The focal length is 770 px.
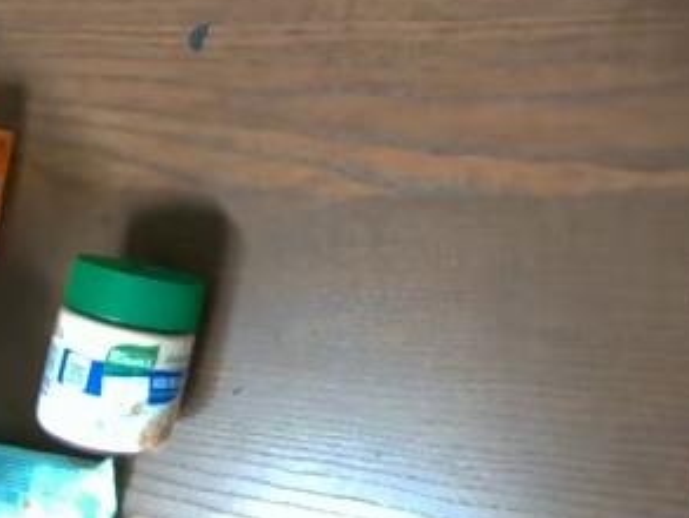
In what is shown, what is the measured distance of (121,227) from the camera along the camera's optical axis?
41.6 centimetres

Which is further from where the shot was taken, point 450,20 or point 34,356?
point 34,356

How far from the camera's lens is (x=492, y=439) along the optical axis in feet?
1.215

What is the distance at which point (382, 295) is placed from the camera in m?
0.383

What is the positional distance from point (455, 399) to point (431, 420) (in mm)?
16

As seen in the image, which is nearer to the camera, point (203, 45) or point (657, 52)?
point (657, 52)

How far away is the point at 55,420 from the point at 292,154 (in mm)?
173

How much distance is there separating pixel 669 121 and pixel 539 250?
0.083m

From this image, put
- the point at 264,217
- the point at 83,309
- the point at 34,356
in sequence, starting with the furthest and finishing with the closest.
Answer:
the point at 34,356 > the point at 264,217 > the point at 83,309

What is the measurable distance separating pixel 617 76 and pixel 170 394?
259mm

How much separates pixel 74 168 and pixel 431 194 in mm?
202

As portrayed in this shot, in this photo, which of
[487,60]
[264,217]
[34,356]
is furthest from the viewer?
[34,356]

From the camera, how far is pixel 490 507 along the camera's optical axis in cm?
37.0

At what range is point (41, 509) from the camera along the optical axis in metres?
0.399

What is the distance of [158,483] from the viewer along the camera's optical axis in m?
0.409

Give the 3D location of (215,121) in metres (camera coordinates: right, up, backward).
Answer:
(-0.070, 0.074, -0.405)

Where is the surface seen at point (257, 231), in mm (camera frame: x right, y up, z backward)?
(-46, 14, -398)

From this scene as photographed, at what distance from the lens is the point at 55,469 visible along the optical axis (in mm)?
401

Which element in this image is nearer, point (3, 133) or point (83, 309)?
point (83, 309)

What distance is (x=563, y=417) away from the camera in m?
0.363

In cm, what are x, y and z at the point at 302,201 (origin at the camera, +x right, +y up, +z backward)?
(-2.2, 3.0, -39.3)

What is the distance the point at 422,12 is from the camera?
381mm
